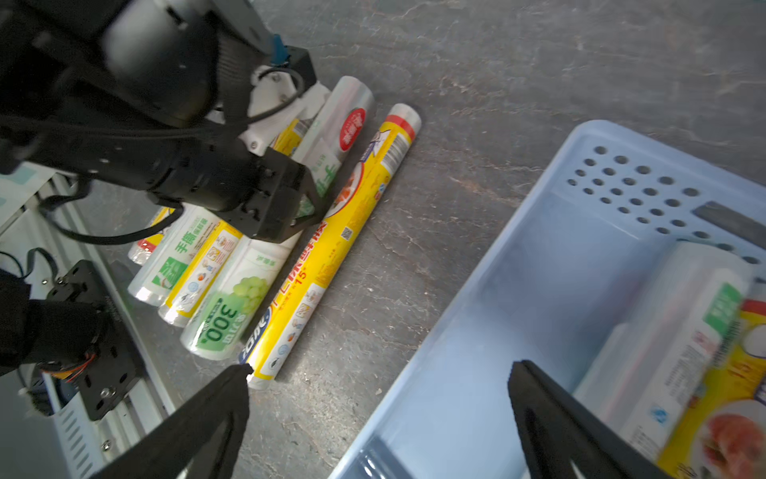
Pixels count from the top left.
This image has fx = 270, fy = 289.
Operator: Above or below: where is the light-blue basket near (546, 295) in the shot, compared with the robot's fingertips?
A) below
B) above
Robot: B)
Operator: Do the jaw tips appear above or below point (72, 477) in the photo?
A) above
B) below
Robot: A)
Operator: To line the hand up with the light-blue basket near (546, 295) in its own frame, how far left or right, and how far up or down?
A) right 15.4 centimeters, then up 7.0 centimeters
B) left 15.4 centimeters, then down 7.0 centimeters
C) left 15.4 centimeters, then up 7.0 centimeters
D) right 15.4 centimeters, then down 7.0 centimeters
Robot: D)
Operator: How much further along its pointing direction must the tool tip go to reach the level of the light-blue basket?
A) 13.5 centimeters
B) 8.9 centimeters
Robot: A)
